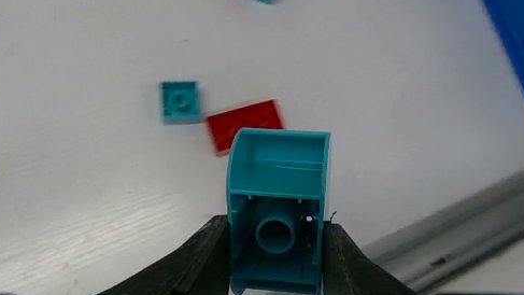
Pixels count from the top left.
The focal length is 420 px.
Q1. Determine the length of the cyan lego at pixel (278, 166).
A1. 5.5 centimeters

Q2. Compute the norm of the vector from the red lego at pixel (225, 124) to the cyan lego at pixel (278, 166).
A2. 22.1 centimeters

